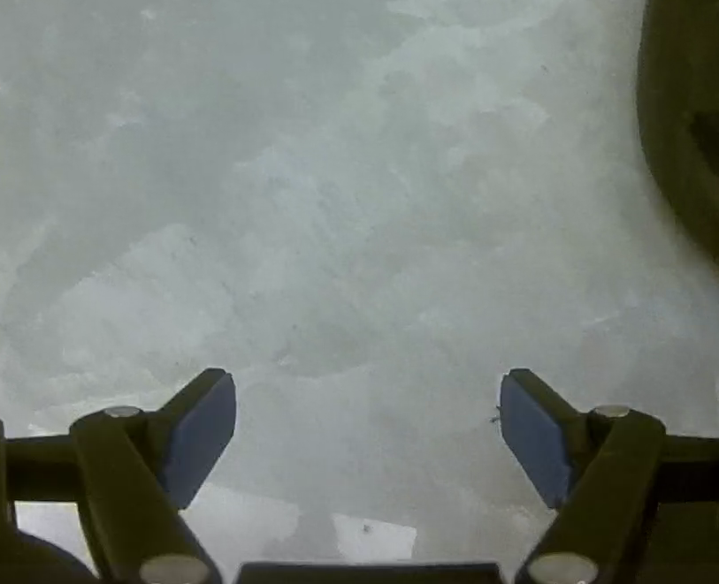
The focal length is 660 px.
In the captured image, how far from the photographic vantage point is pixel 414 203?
0.827 ft

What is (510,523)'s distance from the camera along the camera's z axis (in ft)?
0.65

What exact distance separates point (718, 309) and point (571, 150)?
88mm

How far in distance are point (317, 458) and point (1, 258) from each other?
0.17 meters

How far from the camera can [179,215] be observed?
0.26 m

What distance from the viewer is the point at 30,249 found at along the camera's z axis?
0.859 feet

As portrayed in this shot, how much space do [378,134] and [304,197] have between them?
0.04 metres

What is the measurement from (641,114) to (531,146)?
5.2cm

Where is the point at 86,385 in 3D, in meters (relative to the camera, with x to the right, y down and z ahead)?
(-0.103, 0.037, 0.233)

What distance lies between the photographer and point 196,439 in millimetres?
112

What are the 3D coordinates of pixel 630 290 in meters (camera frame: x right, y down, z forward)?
(0.099, 0.001, 0.227)

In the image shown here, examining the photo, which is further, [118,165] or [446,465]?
[118,165]

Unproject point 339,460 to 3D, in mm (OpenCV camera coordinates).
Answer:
(-7, 56, 212)

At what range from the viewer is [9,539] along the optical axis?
0.07m

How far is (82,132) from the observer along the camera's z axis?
0.943ft

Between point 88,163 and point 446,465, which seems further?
point 88,163

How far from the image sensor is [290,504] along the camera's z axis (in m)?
0.21

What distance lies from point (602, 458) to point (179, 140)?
243 millimetres

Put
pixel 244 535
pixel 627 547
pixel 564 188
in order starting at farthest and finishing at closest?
pixel 564 188, pixel 244 535, pixel 627 547

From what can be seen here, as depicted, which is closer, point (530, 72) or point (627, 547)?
point (627, 547)

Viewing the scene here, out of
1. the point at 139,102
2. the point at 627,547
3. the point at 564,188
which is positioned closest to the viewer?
the point at 627,547

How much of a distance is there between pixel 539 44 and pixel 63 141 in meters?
0.23

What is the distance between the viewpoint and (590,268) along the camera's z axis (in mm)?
233
